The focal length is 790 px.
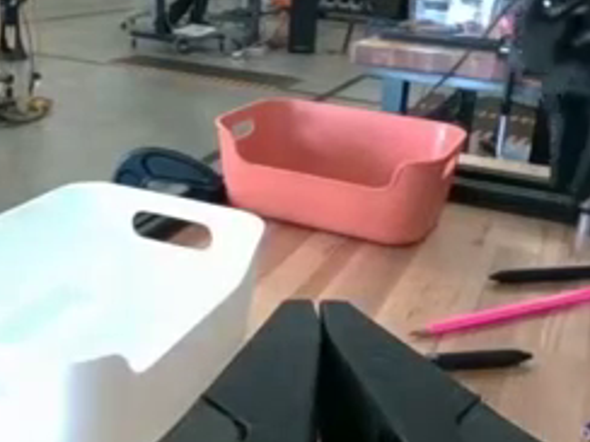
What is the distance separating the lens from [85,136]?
12.701 feet

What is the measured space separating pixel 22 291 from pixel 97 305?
5.2 cm

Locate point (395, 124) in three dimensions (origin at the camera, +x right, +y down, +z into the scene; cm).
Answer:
(9.3, -9.1, 74.2)

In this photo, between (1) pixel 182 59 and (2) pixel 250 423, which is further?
(1) pixel 182 59

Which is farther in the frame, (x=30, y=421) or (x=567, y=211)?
(x=567, y=211)

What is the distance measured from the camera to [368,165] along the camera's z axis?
0.76 meters

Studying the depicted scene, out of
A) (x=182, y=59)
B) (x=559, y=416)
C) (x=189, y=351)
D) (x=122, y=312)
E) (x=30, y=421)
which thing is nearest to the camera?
(x=30, y=421)

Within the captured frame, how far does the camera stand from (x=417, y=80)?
5.968 ft

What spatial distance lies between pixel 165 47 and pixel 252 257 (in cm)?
534.2

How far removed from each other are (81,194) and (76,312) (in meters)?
0.08

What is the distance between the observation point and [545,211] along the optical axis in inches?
29.59

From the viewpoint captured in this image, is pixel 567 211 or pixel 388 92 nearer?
pixel 567 211

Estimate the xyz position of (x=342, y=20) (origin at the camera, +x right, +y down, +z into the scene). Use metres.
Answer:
(0.313, -1.367, 5.325)

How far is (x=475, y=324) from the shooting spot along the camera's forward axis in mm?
536

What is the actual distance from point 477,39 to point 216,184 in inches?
50.74

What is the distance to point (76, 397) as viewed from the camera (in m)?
0.31

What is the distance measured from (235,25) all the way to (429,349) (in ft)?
17.18

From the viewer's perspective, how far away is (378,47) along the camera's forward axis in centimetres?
180.7

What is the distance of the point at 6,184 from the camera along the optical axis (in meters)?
3.18

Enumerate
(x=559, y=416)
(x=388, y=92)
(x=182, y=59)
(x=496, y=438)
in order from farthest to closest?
(x=182, y=59) → (x=388, y=92) → (x=559, y=416) → (x=496, y=438)

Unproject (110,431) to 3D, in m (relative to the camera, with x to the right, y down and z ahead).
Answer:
(-0.080, 0.090, 0.334)

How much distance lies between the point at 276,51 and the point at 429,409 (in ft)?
18.28

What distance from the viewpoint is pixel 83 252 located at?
0.51 meters
